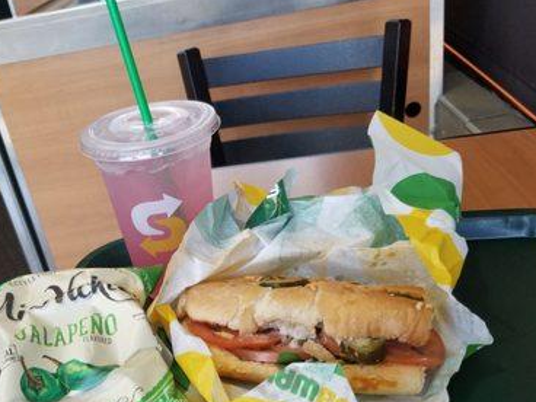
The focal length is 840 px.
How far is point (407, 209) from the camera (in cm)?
50.9
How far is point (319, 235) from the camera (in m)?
0.540
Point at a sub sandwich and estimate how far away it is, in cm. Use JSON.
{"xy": [315, 329], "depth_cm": 50.4}
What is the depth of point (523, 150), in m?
0.716
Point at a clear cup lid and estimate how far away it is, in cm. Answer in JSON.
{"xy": [136, 137], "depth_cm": 55.5}
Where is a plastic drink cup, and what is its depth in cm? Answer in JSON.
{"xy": [155, 172], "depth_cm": 56.0}
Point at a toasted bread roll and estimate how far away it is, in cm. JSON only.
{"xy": [312, 309], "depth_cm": 49.6}
